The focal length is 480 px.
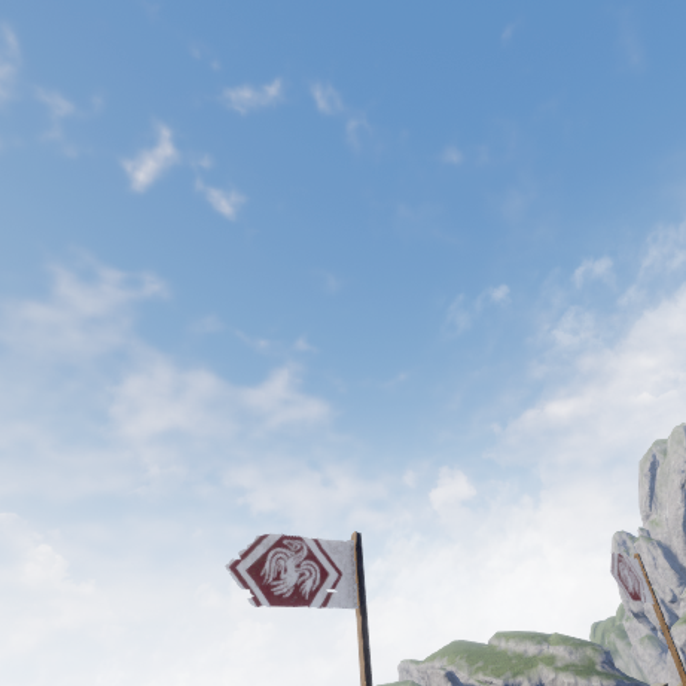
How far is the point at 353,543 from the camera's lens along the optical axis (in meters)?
10.4

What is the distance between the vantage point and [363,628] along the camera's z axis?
9.15 m

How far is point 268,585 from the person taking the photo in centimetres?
890

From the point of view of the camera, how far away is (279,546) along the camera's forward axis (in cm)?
949

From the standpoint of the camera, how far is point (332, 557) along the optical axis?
991 cm

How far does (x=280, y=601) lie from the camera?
8.81m

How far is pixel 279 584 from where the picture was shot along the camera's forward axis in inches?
355

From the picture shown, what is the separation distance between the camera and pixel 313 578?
942 centimetres
